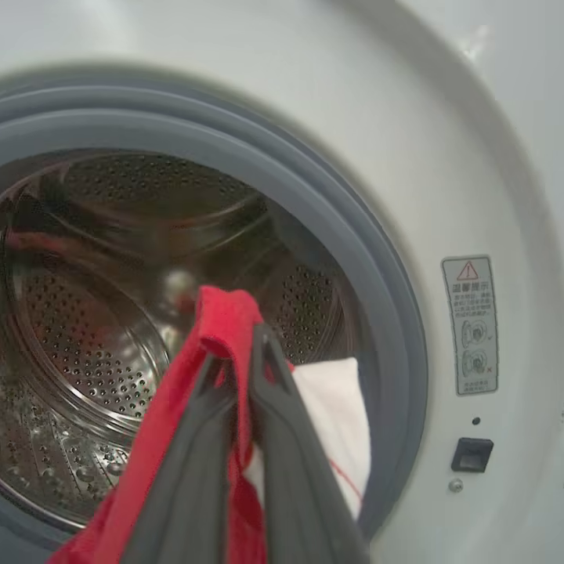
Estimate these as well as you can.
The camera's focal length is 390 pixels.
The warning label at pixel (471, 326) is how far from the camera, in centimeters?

About 21.6 centimeters

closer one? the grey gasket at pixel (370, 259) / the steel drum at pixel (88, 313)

The grey gasket

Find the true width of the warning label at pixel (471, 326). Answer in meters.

About 0.026 meters

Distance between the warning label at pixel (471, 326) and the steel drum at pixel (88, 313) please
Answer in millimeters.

About 494 millimeters

